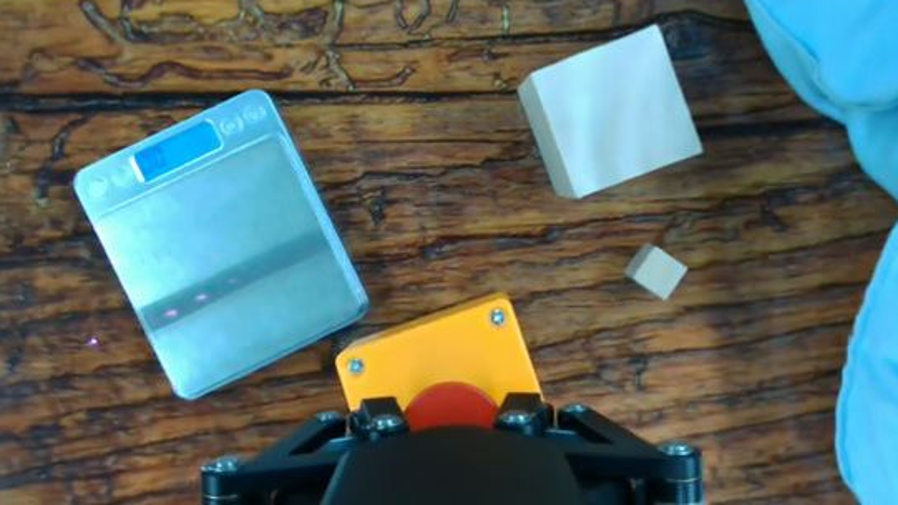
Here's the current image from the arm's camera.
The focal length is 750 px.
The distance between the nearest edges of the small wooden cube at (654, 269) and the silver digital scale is 13 cm.
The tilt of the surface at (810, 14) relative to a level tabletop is 61 degrees.
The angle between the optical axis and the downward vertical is 5 degrees.
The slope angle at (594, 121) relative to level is 0 degrees.
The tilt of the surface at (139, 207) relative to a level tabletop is 1 degree.
